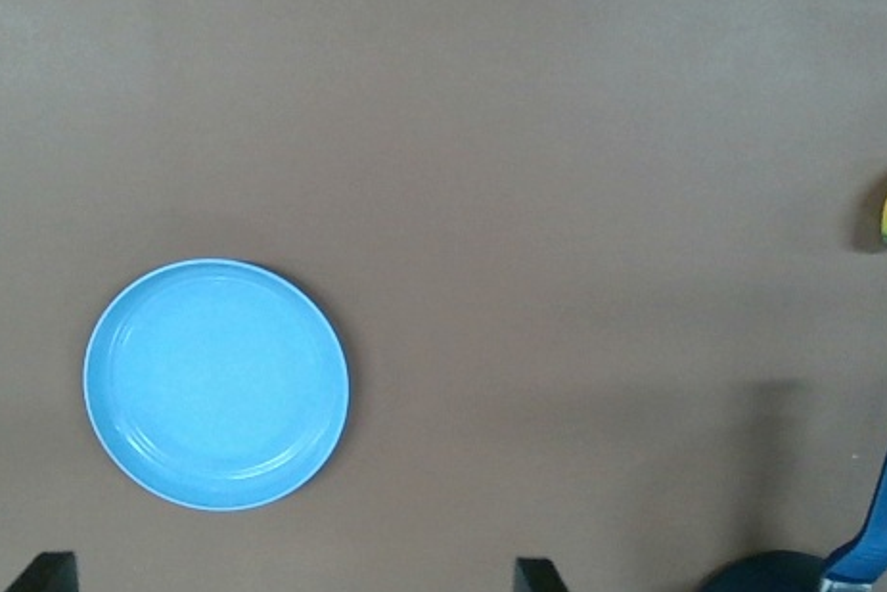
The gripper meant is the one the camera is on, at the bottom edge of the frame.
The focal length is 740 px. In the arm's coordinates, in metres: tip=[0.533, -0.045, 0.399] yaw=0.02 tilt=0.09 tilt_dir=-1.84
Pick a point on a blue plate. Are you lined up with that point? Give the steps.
Blue plate: pixel (215, 387)
Where the gripper would land: (345, 277)
Gap right in the image ≈ -0.102 m
Gap up in the image ≈ -0.085 m
Image right, in the arm's axes = (cos(yaw), sin(yaw)) = (cos(0.02), sin(0.02)) = (1.000, 0.020)
Image up, in the arm's axes = (-sin(yaw), cos(yaw)) = (-0.020, 1.000)
Move = gap right × image right + gap up × image up = -0.102 × (1.000, 0.020) + (-0.085) × (-0.020, 1.000) = (-0.100, -0.087) m
Target = tip + move = (0.533, -0.045) + (-0.100, -0.087) = (0.433, -0.132) m
Distance to move = √((-0.100)² + (-0.087)²) = 0.133 m
Lined up (within 0.02 m)? 0.133 ≥ 0.02, so no
